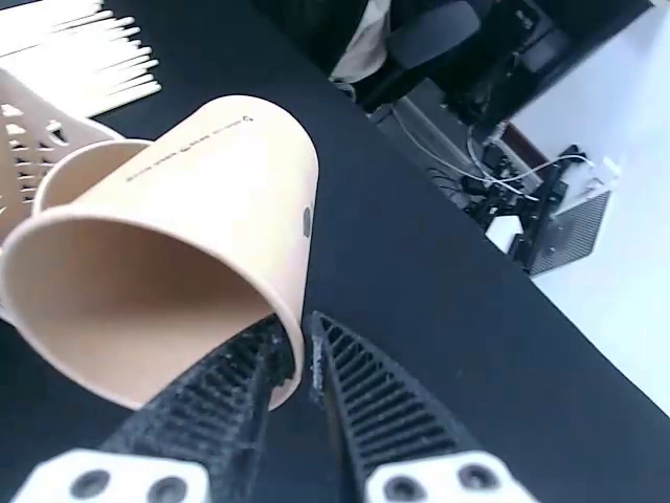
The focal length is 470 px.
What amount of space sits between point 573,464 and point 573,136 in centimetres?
118.0

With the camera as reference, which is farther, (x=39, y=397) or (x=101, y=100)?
(x=101, y=100)

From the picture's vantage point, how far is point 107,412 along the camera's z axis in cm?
32.1

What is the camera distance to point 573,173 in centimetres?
132.8

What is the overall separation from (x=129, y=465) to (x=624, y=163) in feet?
4.235

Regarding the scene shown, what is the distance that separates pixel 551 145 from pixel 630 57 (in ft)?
1.044

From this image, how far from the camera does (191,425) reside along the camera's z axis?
8.9cm

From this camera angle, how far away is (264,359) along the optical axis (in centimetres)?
11.0

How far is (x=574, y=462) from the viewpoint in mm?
473

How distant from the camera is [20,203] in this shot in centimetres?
30.7

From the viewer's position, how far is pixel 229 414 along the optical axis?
9.3 centimetres

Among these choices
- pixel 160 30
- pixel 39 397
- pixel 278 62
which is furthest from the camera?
pixel 278 62

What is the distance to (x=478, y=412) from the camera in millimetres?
446

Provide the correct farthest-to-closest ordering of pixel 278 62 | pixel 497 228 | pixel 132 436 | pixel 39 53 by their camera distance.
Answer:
pixel 497 228
pixel 278 62
pixel 39 53
pixel 132 436

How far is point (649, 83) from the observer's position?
1.187m

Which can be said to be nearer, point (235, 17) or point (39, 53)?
point (39, 53)

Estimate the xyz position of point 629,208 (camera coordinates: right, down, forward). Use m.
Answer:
(0.635, -0.078, 1.009)

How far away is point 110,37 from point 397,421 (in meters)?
0.452

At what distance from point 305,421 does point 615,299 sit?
77.5cm

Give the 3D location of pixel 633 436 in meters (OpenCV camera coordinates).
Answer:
(0.334, 0.210, 0.521)

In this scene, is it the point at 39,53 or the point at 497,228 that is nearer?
the point at 39,53

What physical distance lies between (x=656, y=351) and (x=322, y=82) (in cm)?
69.4

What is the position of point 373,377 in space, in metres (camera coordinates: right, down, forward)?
(0.010, 0.029, 0.103)
